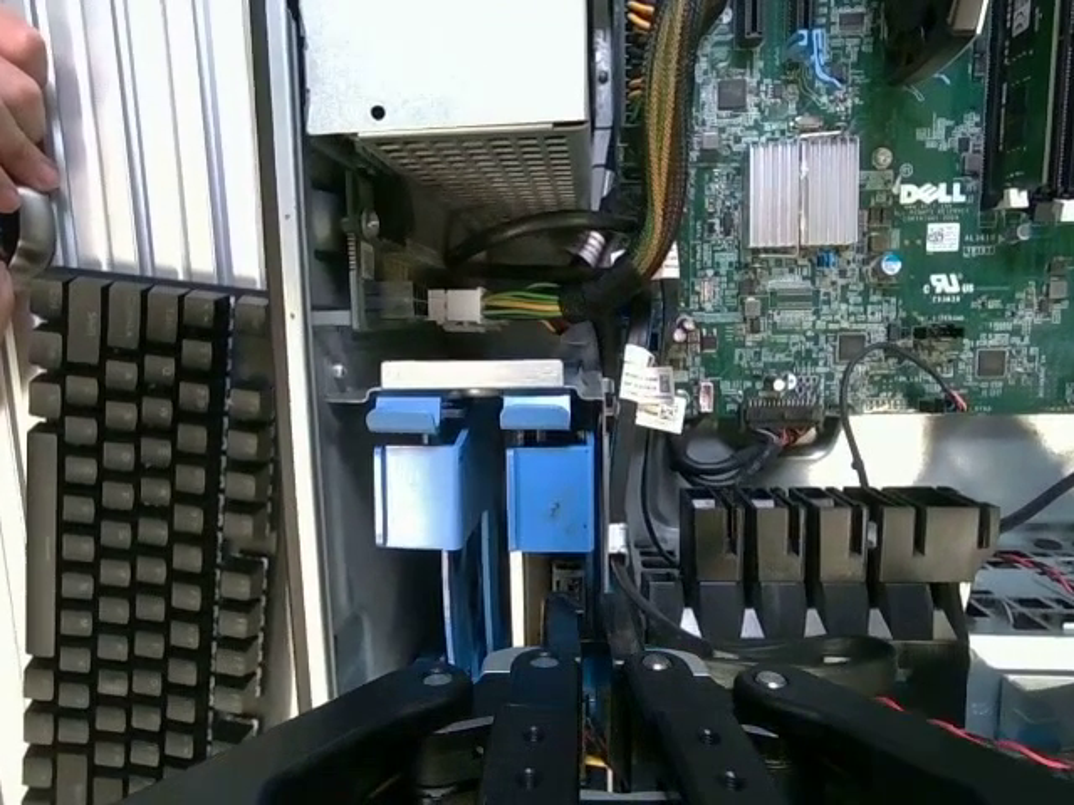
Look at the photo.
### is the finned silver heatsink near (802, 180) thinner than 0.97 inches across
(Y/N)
N

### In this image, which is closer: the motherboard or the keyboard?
The motherboard

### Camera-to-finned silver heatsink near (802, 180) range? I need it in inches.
10.7 inches

